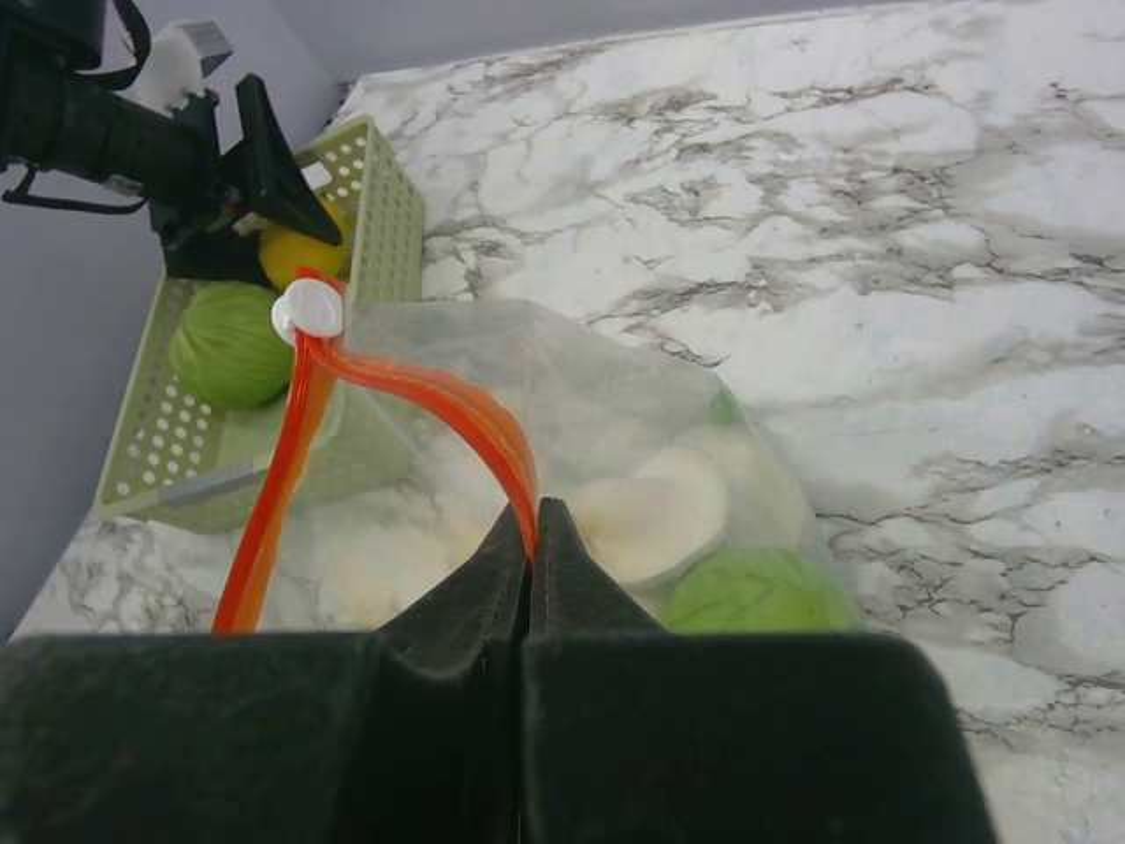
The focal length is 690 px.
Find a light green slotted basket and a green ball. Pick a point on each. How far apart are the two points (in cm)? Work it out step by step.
Light green slotted basket: pixel (173, 431), depth ≈ 52.2 cm
Green ball: pixel (232, 361), depth ≈ 49.5 cm
Gap across the image ≈ 7.8 cm
Depth gap = 52.2 - 49.5 = 2.7 cm
Distance = sqrt(gap across the image^2 + depth gap^2) = sqrt(7.8^2 + 2.7^2) = 8.3 cm
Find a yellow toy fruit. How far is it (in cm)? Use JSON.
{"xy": [287, 250], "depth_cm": 52.2}
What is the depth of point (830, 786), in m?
0.029
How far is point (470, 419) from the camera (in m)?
0.131
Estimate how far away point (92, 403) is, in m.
0.639
